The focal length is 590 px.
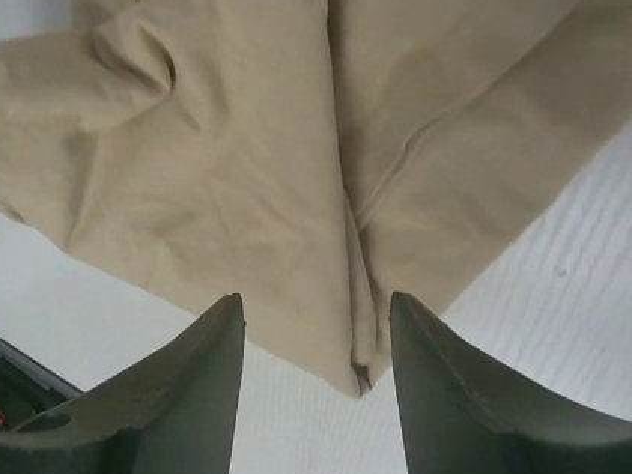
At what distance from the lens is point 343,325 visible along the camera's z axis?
0.858 ft

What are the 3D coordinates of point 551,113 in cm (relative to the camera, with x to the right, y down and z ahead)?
(8.6, -4.5, 21.0)

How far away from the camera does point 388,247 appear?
0.255 m

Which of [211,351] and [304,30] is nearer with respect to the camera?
[211,351]

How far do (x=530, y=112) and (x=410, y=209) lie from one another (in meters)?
0.063

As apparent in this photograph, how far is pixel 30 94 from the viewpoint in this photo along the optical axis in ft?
0.773

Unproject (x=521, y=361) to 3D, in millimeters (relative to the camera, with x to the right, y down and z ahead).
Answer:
(94, 57, 263)

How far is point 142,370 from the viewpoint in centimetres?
9.4

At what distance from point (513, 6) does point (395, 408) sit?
20.7 centimetres

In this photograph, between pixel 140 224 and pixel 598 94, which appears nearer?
pixel 598 94

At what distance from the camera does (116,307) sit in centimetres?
39.3

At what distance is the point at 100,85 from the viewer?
246mm

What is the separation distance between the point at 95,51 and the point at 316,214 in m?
0.119

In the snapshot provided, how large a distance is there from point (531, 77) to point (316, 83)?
0.257 ft

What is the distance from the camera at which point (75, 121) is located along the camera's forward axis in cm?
25.8

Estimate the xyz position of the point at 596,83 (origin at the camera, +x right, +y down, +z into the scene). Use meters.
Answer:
(0.097, -0.053, 0.199)

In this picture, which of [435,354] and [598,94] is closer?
[435,354]

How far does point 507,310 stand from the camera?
0.839 feet

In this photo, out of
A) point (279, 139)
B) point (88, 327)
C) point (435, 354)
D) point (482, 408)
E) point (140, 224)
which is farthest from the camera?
point (88, 327)

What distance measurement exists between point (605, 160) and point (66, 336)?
1.272 ft

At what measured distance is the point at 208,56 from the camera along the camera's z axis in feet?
0.768

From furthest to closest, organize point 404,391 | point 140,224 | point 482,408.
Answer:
point 140,224
point 404,391
point 482,408

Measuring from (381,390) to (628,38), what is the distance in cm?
20.2
